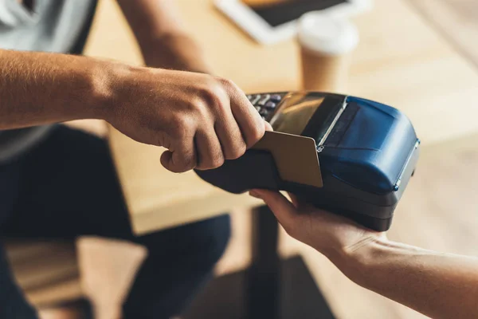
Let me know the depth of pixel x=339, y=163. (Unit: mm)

857 mm.

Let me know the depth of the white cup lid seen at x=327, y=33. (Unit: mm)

1081 mm.

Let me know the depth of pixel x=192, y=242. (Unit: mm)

1264 mm.

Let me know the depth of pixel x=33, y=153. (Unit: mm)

1244 mm.

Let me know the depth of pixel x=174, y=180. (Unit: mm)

1027 mm.

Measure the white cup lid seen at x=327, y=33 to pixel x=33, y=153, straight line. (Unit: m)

0.479 m.

